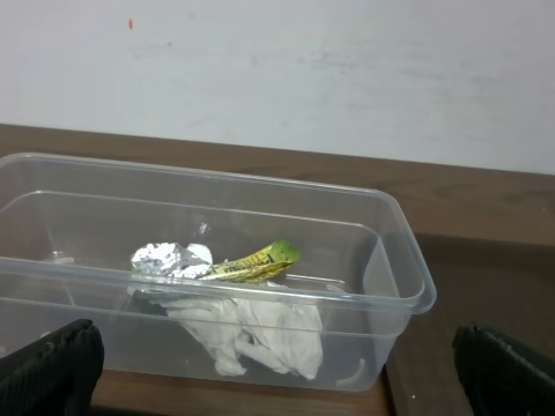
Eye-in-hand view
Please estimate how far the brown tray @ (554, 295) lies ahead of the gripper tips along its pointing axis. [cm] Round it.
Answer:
22
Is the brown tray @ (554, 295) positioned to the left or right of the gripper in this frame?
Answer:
right
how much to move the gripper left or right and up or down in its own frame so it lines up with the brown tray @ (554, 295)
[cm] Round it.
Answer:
27 right, 17 down
